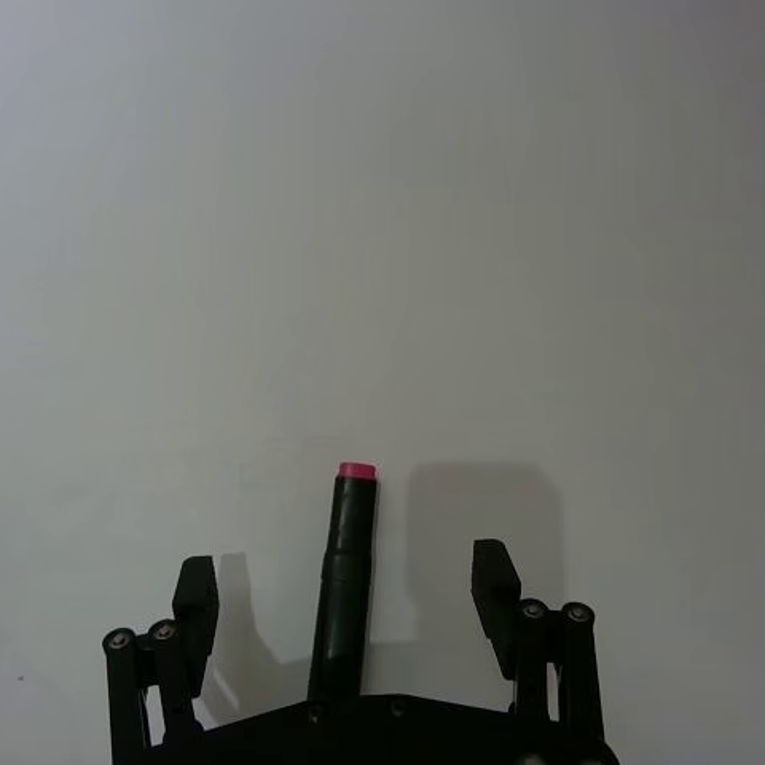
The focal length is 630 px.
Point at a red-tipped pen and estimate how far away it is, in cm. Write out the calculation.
Position in the image: (349, 550)
Edge pixels: (320, 580), (372, 586)
Apparent size = √((372 - 320)² + (586 - 580)²) = 52 px
Physical size ≈ 1.7 cm
Distance = focal length · physical size / apparent size = 630 · 1.7 / 52 = 20.6 cm
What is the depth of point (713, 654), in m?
0.217
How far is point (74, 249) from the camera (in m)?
0.242
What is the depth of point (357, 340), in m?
0.237
